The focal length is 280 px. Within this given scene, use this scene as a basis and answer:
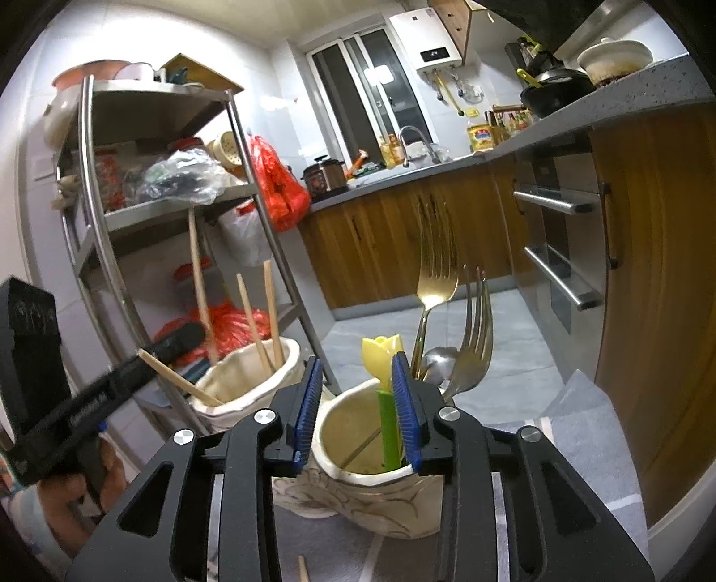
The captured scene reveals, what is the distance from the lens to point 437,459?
0.064 meters

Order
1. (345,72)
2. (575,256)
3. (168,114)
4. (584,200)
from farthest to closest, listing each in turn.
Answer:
(345,72), (168,114), (575,256), (584,200)

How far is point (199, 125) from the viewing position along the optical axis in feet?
2.525

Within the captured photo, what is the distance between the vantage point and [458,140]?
5.347 feet

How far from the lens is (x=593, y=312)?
0.448 metres

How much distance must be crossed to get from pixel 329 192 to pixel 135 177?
122.5cm

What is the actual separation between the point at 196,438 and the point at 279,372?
0.261ft

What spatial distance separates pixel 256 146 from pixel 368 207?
2.393 ft

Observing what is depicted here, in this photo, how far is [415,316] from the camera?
157.1cm

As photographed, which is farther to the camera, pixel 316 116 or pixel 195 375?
pixel 316 116

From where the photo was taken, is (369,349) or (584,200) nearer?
(369,349)

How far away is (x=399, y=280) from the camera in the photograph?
1618 millimetres

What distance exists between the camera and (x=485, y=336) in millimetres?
115

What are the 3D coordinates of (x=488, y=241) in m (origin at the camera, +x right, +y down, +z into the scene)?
(0.707, -0.301, 1.375)

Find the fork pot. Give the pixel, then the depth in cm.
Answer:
(358,488), 10.6 cm

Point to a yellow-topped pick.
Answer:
(384,381)

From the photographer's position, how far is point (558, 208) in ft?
1.498

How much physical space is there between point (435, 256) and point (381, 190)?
4.548ft

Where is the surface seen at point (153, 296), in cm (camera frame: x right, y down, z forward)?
(-68.2, 0.0, 73.4)
